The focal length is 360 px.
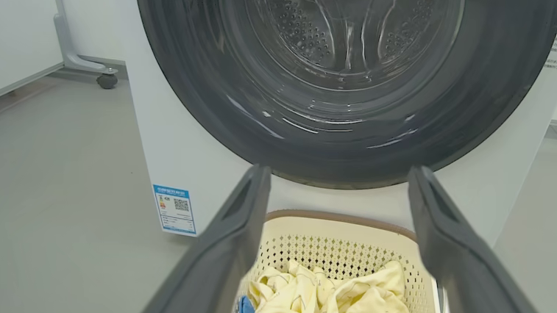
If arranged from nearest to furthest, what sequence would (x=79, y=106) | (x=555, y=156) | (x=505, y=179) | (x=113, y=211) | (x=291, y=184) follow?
(x=505, y=179)
(x=291, y=184)
(x=113, y=211)
(x=555, y=156)
(x=79, y=106)

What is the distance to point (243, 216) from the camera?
0.313 ft

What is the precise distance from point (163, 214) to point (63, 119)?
24.95 inches

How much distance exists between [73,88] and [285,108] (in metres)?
1.074

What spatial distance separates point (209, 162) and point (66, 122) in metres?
0.718

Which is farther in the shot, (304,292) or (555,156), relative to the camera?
(555,156)

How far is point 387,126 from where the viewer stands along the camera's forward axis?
44.8 cm

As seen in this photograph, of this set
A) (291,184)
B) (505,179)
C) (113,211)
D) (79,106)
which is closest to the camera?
(505,179)

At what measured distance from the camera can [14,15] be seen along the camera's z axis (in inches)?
43.47

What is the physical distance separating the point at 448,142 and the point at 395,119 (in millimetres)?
71

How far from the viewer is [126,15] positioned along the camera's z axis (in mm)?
485

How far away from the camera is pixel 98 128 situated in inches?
42.45

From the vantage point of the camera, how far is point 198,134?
1.839ft

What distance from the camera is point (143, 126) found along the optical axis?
0.579 meters

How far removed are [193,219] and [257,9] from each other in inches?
14.89

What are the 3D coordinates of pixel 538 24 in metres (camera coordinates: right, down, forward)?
(0.260, -0.131, 0.317)

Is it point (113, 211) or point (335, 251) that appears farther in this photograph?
point (113, 211)

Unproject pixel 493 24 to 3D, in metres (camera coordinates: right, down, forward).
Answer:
(0.225, -0.138, 0.342)

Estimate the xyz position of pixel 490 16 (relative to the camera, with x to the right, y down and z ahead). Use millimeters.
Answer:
(221, -146, 340)

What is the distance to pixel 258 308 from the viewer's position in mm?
509

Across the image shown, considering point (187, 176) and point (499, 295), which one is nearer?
point (499, 295)

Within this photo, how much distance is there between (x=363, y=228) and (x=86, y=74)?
4.063 feet

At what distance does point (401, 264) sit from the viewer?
0.561 m
